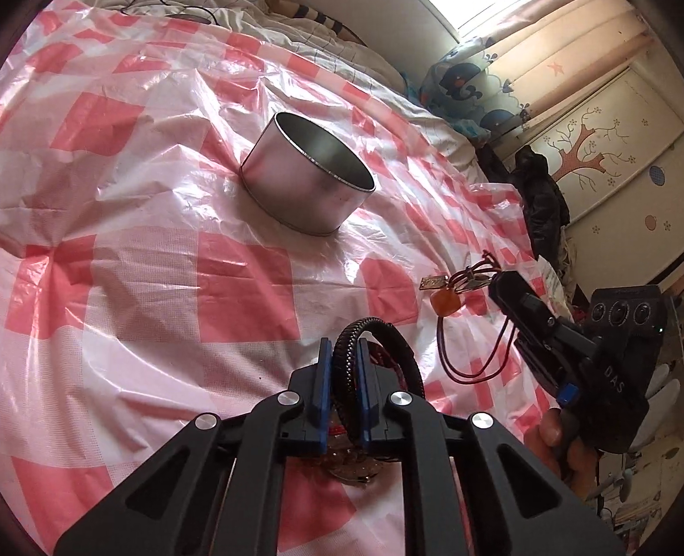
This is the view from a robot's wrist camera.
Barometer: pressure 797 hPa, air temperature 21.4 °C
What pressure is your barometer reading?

797 hPa.

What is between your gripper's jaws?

A black, textured loop.

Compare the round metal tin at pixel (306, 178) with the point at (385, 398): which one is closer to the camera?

The point at (385, 398), by the look of it.

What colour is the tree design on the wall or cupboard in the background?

The tree design is reddish-brown.

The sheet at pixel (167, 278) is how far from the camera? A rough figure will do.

It's about 102 mm away.

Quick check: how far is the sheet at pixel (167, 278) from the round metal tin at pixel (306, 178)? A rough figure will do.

About 100 mm, straight-line.

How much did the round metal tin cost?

I can't tell from the photo.

